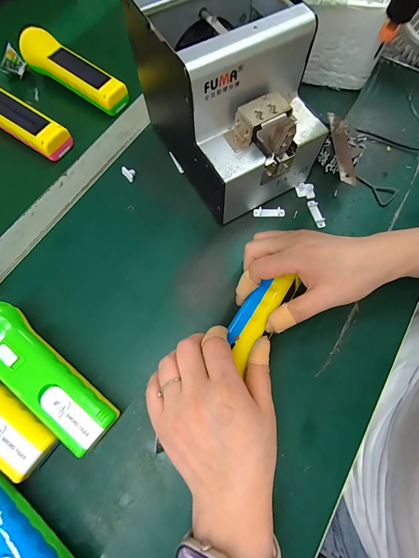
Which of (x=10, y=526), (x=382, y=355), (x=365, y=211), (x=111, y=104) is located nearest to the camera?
(x=10, y=526)

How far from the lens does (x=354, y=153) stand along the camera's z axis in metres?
0.330

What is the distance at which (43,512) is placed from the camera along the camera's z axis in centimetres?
23.4

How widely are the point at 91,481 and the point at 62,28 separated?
747mm

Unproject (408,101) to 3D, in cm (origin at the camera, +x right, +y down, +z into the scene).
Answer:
(28.3, -25.3, 38.7)

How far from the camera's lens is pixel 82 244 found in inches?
12.50

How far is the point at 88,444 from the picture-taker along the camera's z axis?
0.743ft

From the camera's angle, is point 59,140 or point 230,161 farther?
point 59,140

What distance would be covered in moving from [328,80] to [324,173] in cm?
15.1

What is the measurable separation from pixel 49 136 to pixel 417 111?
0.493 m

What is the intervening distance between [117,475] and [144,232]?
0.798ft

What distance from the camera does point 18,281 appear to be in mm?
300

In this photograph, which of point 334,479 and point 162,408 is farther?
point 334,479

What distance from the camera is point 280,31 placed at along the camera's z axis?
0.218 meters

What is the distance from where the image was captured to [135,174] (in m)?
0.347

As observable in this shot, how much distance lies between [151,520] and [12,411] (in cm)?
15.1

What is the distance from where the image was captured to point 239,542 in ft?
0.552

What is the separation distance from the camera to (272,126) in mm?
248

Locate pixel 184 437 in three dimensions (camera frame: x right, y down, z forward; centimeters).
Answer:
(-1.7, 11.0, 19.1)

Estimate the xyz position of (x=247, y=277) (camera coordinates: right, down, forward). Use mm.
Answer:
(35, -2, 254)

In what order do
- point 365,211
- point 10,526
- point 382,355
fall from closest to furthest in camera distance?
point 10,526
point 382,355
point 365,211

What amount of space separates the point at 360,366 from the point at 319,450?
3.54 inches

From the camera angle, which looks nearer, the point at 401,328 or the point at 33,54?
the point at 401,328
